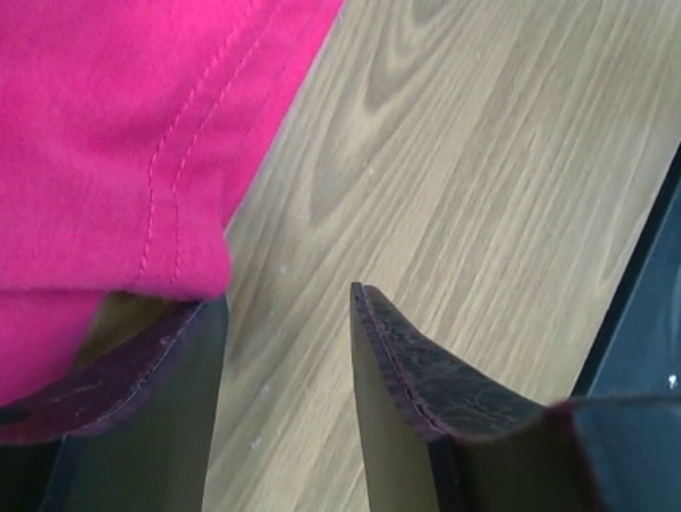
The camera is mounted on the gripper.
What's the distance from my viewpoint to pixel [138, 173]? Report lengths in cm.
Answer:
about 11.9 cm
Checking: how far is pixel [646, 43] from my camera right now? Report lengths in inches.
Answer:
about 10.5 in
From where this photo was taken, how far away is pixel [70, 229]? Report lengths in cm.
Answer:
about 10.8 cm
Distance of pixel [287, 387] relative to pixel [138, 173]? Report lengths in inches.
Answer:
about 3.2 in
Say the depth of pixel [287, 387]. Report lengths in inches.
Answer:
about 6.9 in
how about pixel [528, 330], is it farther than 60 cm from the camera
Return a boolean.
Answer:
false
